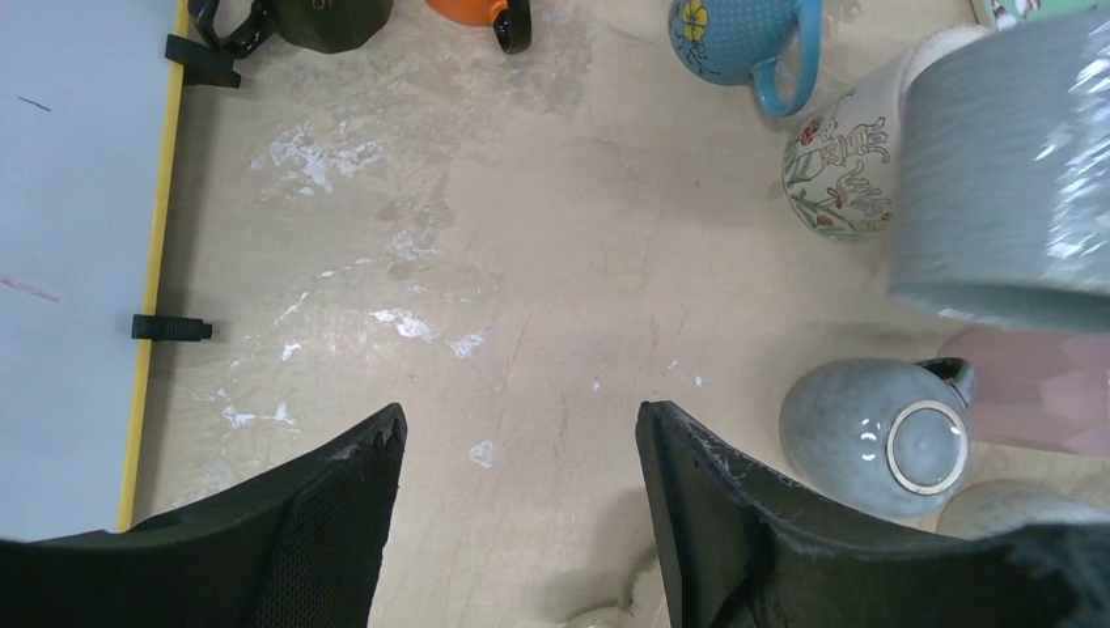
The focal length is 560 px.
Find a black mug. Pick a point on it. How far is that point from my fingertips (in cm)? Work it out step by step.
Where the fingertips would meet: pixel (533, 414), depth ≈ 14.8 cm
Black mug: pixel (329, 26), depth ≈ 33.0 cm
Forward = object depth - fingertip depth = 33.0 - 14.8 = 18.2 cm
Right of the fingertips ≈ -13.1 cm
Down from the fingertips ≈ -19.8 cm
Distance = √(forward² + right² + down²) = √(18.2² + (-13.1)² + (-19.8)²) = 29.9 cm
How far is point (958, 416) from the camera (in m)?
0.318
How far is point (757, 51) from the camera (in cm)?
35.6
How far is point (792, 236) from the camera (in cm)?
40.1
